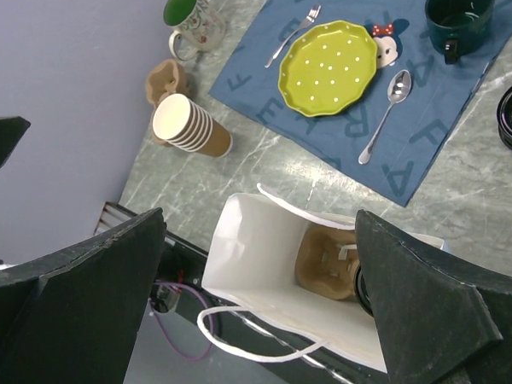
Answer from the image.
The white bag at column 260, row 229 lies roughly 0.262 m from the fingertips.
